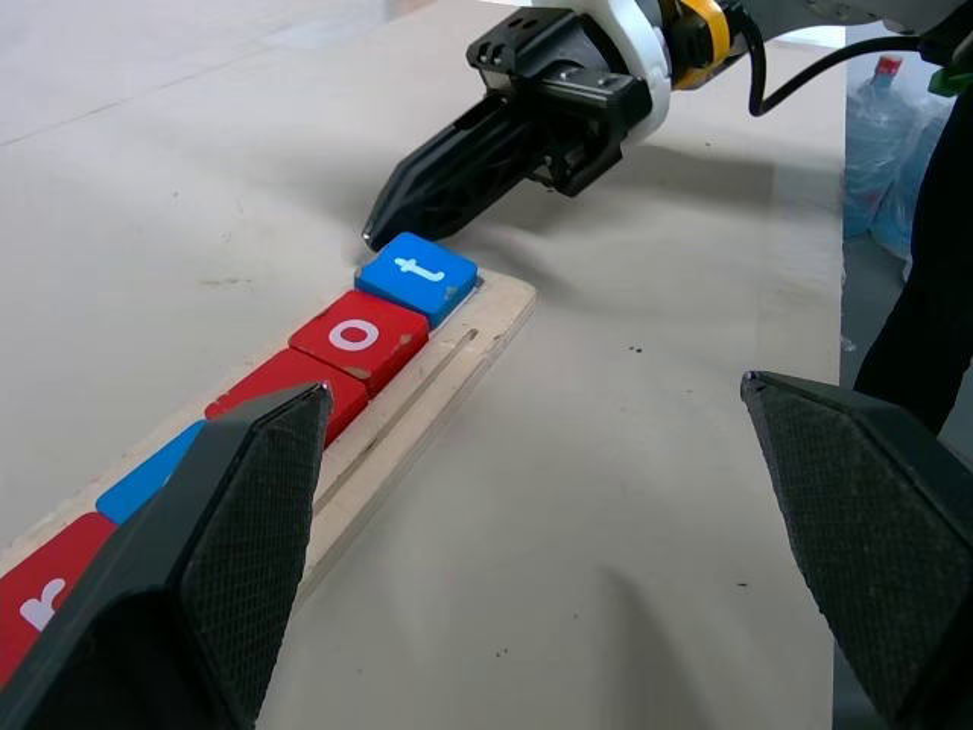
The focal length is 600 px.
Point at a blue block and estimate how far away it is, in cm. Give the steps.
Position in the image: (417, 274)
Edge pixels: (378, 256), (461, 299)
Size in the image = √((461 - 378)² + (299 - 256)²) = 93 px
True size ≈ 3.4 cm
Depth = focal length × true size / size in the image = 600 × 3.4 / 93 = 21.9 cm
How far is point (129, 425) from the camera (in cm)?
16.4
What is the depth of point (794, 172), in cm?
30.3
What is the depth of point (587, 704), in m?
0.116
